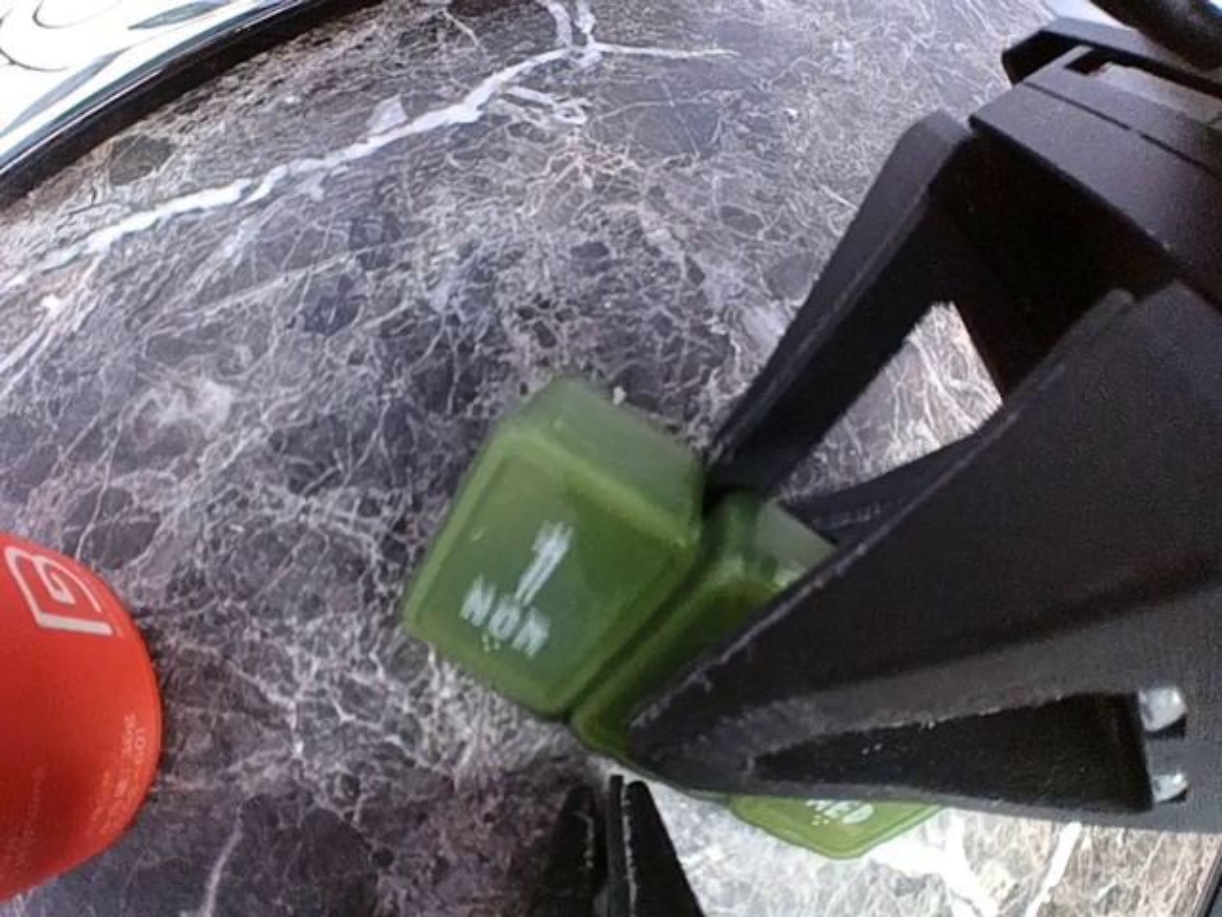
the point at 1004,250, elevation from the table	65mm
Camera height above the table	106mm
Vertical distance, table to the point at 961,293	59mm
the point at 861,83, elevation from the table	0mm
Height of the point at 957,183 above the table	68mm
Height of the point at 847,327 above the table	50mm
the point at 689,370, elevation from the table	0mm
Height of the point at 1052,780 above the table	55mm
